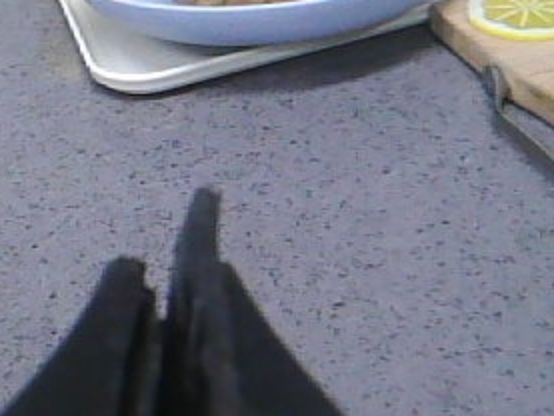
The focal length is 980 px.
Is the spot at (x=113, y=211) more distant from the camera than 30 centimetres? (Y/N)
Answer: Y
